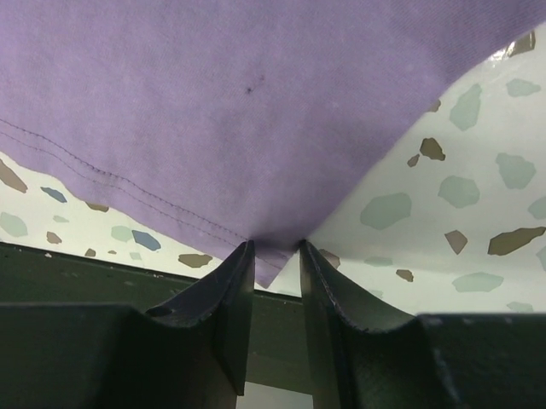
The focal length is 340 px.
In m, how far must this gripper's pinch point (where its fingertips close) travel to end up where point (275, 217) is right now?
0.018

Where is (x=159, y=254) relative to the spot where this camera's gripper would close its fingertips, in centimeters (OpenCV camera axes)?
(-6.1, 0.5, 2.4)

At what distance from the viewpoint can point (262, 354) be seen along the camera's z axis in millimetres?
218

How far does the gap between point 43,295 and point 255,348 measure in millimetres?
146

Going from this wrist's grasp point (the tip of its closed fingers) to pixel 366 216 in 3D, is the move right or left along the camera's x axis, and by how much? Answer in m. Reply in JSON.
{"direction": "right", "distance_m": 0.035}

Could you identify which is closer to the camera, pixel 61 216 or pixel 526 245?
pixel 526 245

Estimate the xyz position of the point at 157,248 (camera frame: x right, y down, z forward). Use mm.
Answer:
(-62, 20, 170)

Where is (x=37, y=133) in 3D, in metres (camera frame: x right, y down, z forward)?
(-0.096, -0.030, 0.132)

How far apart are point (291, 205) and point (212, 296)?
57mm

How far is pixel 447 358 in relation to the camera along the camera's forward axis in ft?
0.101

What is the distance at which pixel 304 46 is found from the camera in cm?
9.3

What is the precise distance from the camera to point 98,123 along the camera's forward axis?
0.404ft

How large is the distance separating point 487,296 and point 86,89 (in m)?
0.184

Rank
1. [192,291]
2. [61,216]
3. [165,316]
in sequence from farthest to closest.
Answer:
[61,216] > [192,291] > [165,316]

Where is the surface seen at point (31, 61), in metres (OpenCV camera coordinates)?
(-0.083, -0.050, 0.111)

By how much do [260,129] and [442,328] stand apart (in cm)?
9.2

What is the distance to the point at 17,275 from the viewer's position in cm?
21.1

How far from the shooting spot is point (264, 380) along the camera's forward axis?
24.4 centimetres

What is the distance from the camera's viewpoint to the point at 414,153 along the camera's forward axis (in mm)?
110

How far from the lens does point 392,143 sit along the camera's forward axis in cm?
10.9

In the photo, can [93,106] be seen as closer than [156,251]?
Yes

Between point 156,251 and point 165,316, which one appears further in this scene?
point 156,251

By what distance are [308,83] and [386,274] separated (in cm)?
9.4

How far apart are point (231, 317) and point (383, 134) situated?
0.072 m

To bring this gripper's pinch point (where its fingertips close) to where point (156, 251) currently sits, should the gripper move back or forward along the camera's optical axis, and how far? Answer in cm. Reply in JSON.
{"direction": "forward", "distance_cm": 2.2}

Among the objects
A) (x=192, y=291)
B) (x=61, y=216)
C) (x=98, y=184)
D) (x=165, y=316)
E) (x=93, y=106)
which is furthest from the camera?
(x=61, y=216)

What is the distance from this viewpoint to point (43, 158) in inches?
5.45
